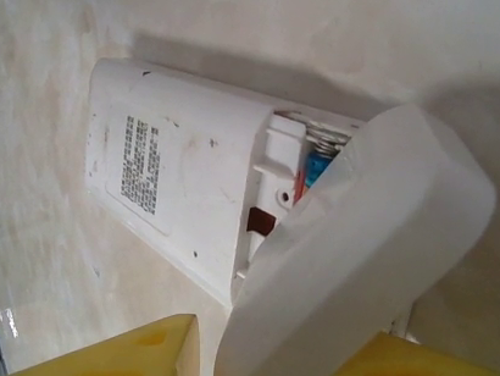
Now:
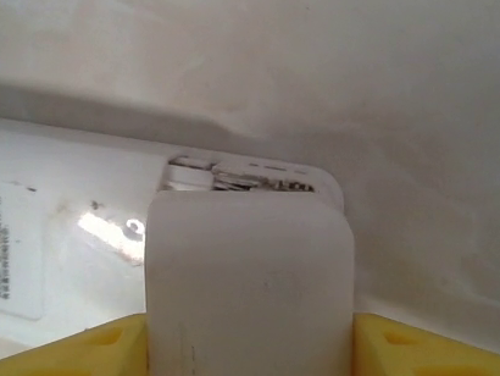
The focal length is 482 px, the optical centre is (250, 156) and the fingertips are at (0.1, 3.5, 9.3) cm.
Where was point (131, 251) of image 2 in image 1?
[231, 188]
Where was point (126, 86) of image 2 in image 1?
[268, 47]
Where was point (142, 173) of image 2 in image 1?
[251, 120]
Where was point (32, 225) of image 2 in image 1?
[173, 155]
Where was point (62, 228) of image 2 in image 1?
[190, 161]
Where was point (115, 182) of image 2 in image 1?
[229, 125]
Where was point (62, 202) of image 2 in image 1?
[193, 138]
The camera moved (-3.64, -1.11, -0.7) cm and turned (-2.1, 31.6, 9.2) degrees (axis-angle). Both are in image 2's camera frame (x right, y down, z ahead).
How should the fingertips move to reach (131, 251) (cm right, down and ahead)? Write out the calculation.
In image 1: (231, 188)
Lens distortion: small
Corrected for the turn = (231, 188) rotated by (2.1, -31.6, -9.2) degrees = (-66, 202)
Disparity in x = -66 - 131 = -197 px
Pixels from centre = -66 - 250 = -316 px
Depth = (focal length * move right - pixels from centre * move ahead) / disparity = (482 * (-3.64) - (-316) * (-0.7)) / (-197) = (-1754.48 - 221.2) / (-197) = -1975.68 / (-197) = 10.0 cm
Right of the camera = (x - centre x) * depth / focal length = (131 - 250) * 10.0 / 482 = -2.5 cm
Down from the camera = (y - centre y) * depth / focal length = (251 - 156) * 10.0 / 482 = 2.0 cm
Offset = (right, down, depth) - fingertips = (-2.5, 2.0, 10.0) - (0.1, 3.5, 9.3) = (-2.6, -1.5, 0.7) cm
Between the fingers? maybe
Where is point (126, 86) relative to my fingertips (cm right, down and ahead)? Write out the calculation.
In image 1: (268, 47)
Lens distortion: small
Corrected for the turn = (268, 47) rotated by (2.1, -31.6, -9.2) degrees = (-47, 31)
Disparity in x = -47 - 126 = -173 px
Pixels from centre = -47 - 250 = -297 px
Depth = (focal length * move right - pixels from centre * move ahead) / disparity = (482 * (-3.64) - (-297) * (-0.7)) / (-173) = (-1754.48 - 207.9) / (-173) = -1962.38 / (-173) = 11.3 cm
Right of the camera = (x - centre x) * depth / focal length = (126 - 250) * 11.3 / 482 = -2.9 cm
Down from the camera = (y - centre y) * depth / focal length = (86 - 156) * 11.3 / 482 = -1.6 cm
Offset = (right, down, depth) - fingertips = (-2.9, -1.6, 11.3) - (0.1, 3.5, 9.3) = (-3.0, -5.1, 2.0) cm
Between the fingers? no
